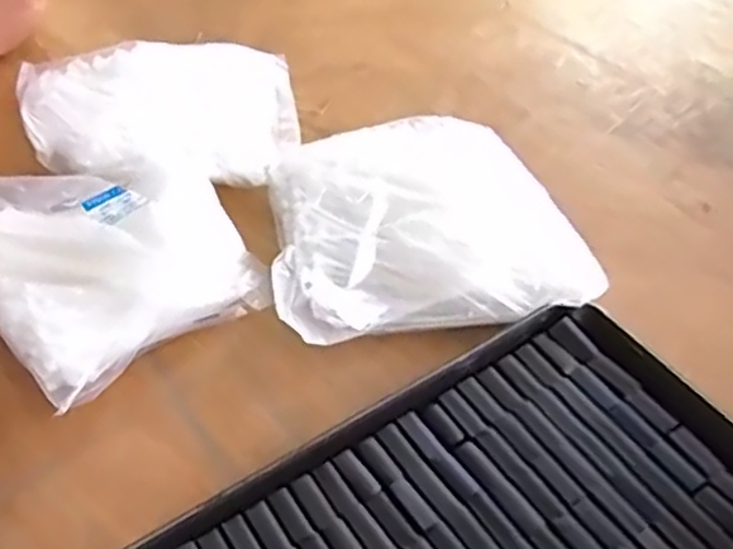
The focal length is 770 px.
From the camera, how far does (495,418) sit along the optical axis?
1.549 feet

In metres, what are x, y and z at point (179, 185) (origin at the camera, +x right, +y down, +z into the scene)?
(-0.134, -0.064, 0.541)

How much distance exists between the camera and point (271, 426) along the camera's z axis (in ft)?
1.545

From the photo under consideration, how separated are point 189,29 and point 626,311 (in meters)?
0.491

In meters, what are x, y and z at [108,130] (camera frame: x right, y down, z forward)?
(-0.206, -0.115, 0.599)

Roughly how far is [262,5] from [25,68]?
0.819 feet

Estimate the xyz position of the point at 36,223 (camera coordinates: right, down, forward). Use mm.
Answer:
(-235, -37, 524)

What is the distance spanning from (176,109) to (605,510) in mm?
431

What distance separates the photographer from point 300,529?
415mm

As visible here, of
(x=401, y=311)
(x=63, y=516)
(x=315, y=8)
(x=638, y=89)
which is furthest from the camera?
(x=315, y=8)

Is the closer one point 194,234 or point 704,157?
point 194,234

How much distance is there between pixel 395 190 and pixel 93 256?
21.5cm

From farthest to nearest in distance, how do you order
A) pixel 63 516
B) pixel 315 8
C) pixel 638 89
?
pixel 315 8, pixel 638 89, pixel 63 516

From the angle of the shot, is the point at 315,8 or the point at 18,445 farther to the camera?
the point at 315,8

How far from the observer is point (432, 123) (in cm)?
60.0

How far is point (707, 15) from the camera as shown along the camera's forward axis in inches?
31.52

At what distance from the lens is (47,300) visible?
487mm

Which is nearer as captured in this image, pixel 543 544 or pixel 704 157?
pixel 543 544

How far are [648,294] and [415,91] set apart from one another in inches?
10.85

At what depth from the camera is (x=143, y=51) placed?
676 millimetres

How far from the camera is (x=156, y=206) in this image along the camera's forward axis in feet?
1.699

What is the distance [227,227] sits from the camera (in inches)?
21.83

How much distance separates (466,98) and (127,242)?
1.130 ft
